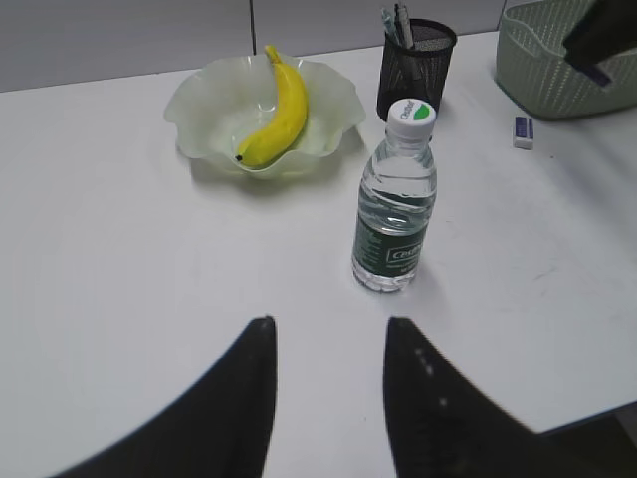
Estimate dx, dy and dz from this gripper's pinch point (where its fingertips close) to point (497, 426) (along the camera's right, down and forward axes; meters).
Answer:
(0.024, -0.005, -0.046)

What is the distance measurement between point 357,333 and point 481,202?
0.684ft

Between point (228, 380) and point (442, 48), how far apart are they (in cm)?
57.0

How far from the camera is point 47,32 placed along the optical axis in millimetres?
610

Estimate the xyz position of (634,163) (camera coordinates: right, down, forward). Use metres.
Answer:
(0.359, -0.064, 0.562)

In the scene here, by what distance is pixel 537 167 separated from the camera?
1.821 ft

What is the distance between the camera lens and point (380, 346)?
397mm

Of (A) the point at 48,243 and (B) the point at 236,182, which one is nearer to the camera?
(A) the point at 48,243

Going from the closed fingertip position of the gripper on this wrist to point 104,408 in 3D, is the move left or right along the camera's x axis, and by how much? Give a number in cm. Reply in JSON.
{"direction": "left", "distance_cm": 15.9}

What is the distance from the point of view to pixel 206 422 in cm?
7.4

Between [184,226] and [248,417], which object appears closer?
[248,417]

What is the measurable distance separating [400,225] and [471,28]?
0.53 m

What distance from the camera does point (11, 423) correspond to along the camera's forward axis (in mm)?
351

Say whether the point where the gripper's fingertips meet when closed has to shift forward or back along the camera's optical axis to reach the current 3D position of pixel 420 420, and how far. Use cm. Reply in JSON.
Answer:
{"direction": "back", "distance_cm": 3.7}

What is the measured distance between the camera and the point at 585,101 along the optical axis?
59.0cm

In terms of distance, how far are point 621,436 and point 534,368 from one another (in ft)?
0.25

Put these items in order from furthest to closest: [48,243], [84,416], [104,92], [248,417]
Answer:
[104,92] > [48,243] > [84,416] > [248,417]

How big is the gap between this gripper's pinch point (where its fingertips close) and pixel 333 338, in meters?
0.29

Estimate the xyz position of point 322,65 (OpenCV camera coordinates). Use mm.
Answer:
(6, -190, 600)

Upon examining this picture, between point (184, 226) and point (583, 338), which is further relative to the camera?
point (184, 226)

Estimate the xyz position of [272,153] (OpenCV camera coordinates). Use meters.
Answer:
(-0.049, -0.071, 0.519)

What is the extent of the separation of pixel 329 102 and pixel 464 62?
252 millimetres

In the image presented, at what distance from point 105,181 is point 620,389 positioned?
1.681 ft

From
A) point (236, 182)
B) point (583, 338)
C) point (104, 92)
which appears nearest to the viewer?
point (583, 338)

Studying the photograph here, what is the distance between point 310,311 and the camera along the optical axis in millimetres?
419

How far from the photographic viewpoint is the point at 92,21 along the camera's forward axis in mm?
615

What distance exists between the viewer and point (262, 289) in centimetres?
43.4
